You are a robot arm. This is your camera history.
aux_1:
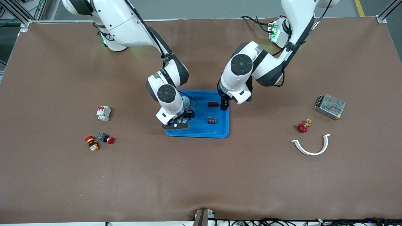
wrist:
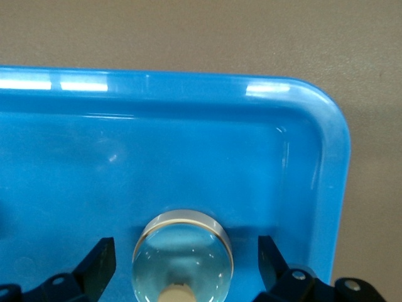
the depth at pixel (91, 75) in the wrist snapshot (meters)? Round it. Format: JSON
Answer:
{"value_m": 0.11}
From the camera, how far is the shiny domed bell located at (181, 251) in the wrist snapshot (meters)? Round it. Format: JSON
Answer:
{"value_m": 0.13}
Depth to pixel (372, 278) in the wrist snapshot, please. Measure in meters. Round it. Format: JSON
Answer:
{"value_m": 0.17}
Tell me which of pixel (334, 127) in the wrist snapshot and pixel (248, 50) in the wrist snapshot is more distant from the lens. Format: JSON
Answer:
{"value": "pixel (248, 50) in the wrist snapshot"}
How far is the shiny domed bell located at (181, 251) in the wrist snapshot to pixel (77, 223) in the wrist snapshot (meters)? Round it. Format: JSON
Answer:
{"value_m": 0.08}
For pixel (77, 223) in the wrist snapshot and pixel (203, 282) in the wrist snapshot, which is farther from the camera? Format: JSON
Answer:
{"value": "pixel (77, 223) in the wrist snapshot"}
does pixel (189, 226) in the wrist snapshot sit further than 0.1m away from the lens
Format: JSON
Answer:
{"value": true}
